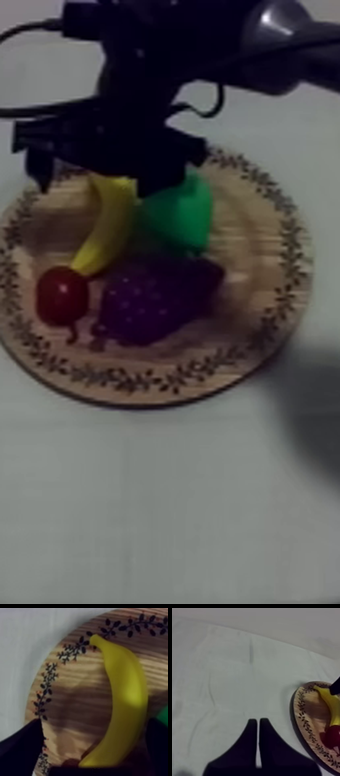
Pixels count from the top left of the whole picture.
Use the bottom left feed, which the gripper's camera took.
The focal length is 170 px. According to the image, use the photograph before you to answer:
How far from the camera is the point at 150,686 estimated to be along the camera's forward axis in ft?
0.541

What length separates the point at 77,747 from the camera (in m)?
0.201

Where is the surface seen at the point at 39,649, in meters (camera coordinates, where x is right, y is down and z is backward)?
(-0.056, -0.053, -0.211)

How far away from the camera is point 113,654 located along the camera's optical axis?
0.152 meters

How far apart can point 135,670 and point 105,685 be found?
0.046m

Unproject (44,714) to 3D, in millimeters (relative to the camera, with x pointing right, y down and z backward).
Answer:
(-48, 27, -207)

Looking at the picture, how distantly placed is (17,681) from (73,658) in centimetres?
9.6

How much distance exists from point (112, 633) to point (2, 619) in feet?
0.586

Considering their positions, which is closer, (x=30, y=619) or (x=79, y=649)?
(x=79, y=649)

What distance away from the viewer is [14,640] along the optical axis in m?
0.226

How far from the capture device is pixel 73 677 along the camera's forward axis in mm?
190

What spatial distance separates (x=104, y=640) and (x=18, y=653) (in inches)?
4.97

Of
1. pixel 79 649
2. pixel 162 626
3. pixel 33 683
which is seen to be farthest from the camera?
pixel 33 683

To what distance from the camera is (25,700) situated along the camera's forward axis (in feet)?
0.750

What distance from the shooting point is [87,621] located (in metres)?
0.185

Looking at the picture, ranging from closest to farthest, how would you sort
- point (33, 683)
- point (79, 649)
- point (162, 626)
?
1. point (162, 626)
2. point (79, 649)
3. point (33, 683)

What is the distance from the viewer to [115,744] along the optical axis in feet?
0.494

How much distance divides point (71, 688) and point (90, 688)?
0.88 inches

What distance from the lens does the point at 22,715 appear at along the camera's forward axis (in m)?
0.233

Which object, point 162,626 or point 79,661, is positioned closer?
point 162,626

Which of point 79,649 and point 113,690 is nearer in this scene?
point 113,690

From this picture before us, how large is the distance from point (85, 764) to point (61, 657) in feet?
0.391

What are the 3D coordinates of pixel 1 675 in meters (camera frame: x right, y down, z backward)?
(-0.125, -0.024, -0.241)
